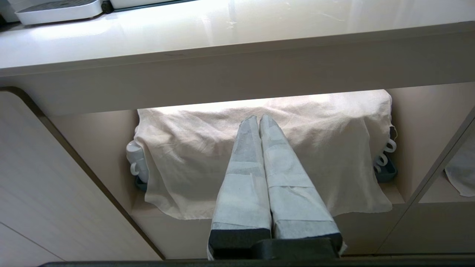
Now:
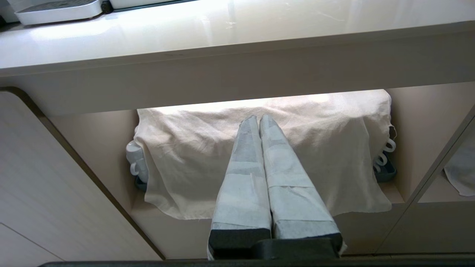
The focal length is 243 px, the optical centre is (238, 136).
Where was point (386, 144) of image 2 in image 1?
[386, 144]
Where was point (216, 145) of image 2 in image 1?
[216, 145]
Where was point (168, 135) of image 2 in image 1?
[168, 135]
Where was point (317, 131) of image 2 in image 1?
[317, 131]
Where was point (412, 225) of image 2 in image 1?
[412, 226]
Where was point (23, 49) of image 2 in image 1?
[23, 49]
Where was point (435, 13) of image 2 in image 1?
[436, 13]
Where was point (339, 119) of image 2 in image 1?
[340, 119]
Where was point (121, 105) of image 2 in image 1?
[121, 105]
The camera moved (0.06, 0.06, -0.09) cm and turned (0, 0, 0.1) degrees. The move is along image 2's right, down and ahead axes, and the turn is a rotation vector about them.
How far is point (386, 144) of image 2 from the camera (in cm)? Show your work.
Match in image 1: (386, 144)
Lens distortion: small
Corrected for the turn = (386, 144) rotated by (0, 0, -0.1) degrees = (386, 144)
Disparity in x = 386 - 386 = 0 px, too small to triangulate
Depth ≈ 67.1 cm
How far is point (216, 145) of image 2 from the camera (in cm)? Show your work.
Match in image 1: (216, 145)
Lens distortion: small
Corrected for the turn = (216, 145) rotated by (0, 0, -0.1) degrees = (216, 145)
Disparity in x = 216 - 216 = 0 px, too small to triangulate
Depth ≈ 68.5 cm
